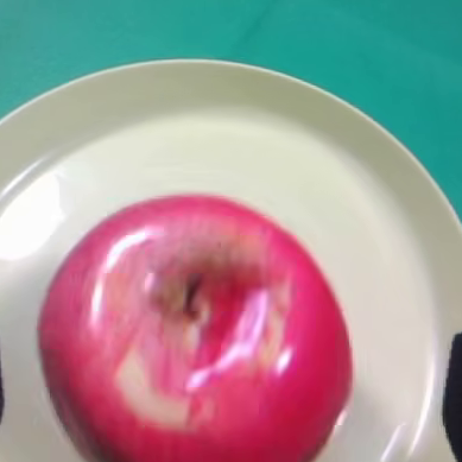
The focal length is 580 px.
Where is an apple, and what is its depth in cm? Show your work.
Pixel: (195, 345)
Opposite edges: (63, 263), (330, 433)
Size in the image = √((330 − 63)² + (433 − 263)²) = 317 px
Real size ≈ 7.5 cm
Distance from the camera = focal length × real size ÷ size in the image = 580 × 7.5 ÷ 317 = 13.7 cm
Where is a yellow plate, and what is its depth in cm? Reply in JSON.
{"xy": [364, 204], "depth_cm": 21.9}
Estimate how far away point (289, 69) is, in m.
0.259
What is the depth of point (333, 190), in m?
0.223
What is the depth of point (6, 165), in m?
0.215
